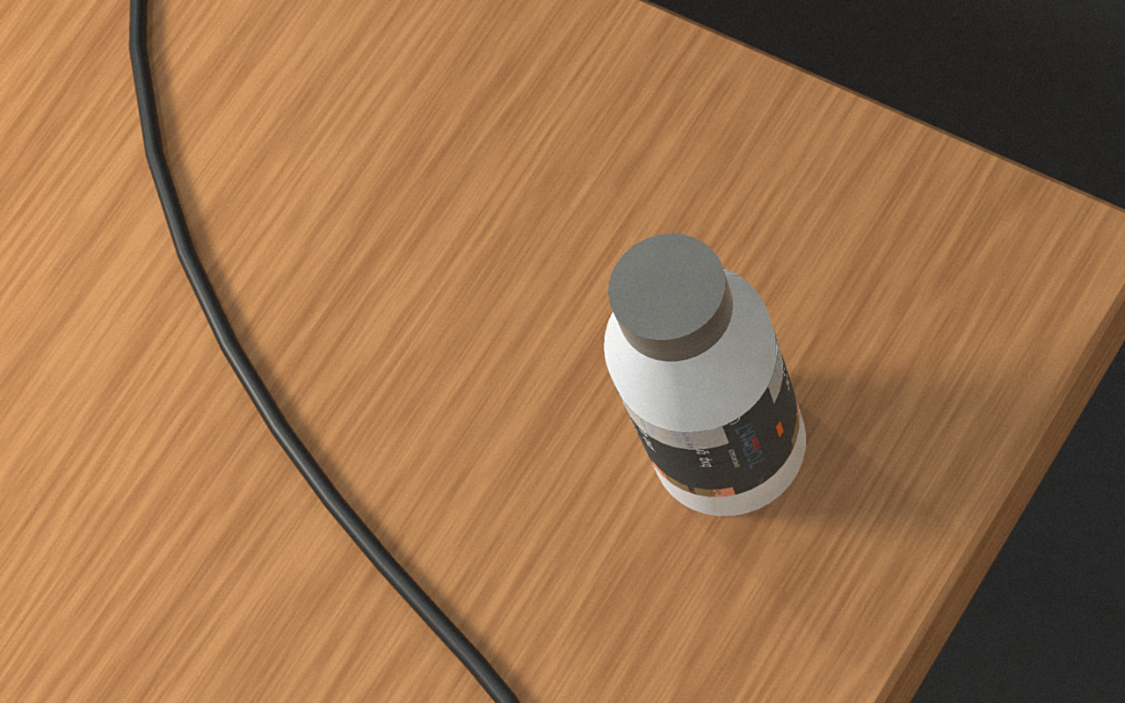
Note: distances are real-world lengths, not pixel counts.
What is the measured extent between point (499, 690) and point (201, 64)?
24.4cm

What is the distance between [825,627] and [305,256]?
0.672 ft

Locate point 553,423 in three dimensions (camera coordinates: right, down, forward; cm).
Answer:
(-0.3, 2.1, 75.0)

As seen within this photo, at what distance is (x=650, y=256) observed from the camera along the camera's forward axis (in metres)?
0.649

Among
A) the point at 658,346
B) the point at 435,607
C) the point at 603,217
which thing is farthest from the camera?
the point at 603,217

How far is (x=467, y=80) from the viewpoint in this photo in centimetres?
80.7

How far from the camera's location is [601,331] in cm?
76.0

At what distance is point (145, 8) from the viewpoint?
841mm

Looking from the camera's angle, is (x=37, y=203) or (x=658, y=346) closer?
(x=658, y=346)

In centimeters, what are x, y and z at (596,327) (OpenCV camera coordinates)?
(1.0, -0.7, 76.1)

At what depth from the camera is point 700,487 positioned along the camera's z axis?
708mm

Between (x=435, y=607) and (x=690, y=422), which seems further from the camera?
(x=435, y=607)

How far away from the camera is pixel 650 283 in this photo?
646 mm

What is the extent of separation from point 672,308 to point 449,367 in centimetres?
13.9

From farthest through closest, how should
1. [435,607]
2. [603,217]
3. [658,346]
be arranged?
1. [603,217]
2. [435,607]
3. [658,346]

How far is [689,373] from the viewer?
65.4 cm

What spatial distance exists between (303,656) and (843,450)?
0.166 m

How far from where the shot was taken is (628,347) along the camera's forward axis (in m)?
0.658

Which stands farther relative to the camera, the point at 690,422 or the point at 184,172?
the point at 184,172

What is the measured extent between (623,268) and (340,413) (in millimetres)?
149

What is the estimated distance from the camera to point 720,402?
66.1 cm

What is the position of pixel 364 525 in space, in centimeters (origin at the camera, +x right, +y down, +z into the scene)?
(-5.8, 5.1, 74.4)
